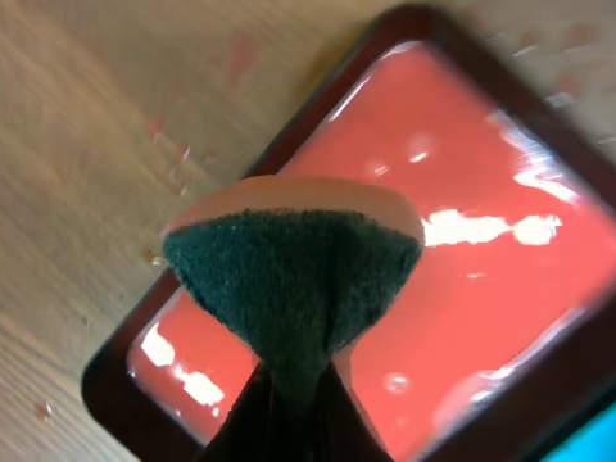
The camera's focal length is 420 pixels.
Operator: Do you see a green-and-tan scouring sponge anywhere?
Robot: Yes.
